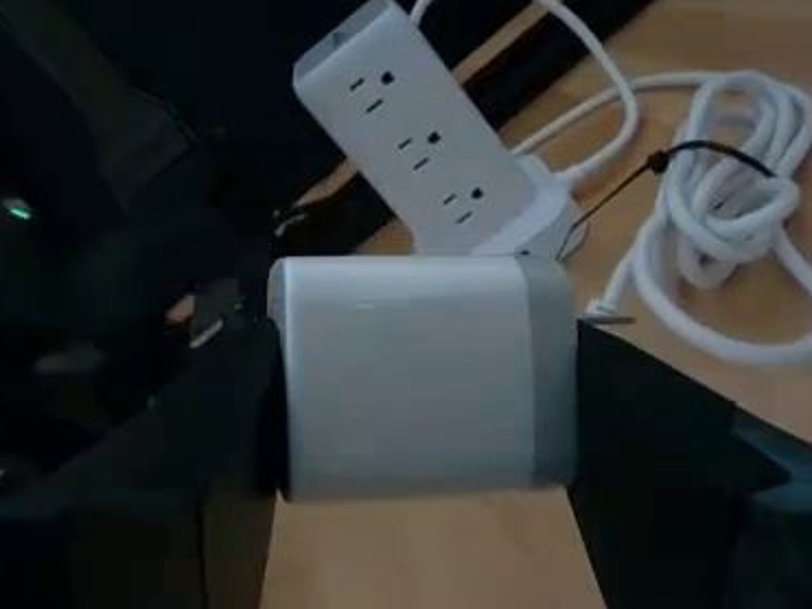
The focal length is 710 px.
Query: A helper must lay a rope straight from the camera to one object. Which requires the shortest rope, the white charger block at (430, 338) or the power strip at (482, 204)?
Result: The white charger block.
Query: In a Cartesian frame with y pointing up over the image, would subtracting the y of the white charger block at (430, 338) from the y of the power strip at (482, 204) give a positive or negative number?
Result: Positive.
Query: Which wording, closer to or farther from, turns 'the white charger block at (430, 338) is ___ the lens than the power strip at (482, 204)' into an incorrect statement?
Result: Farther from.
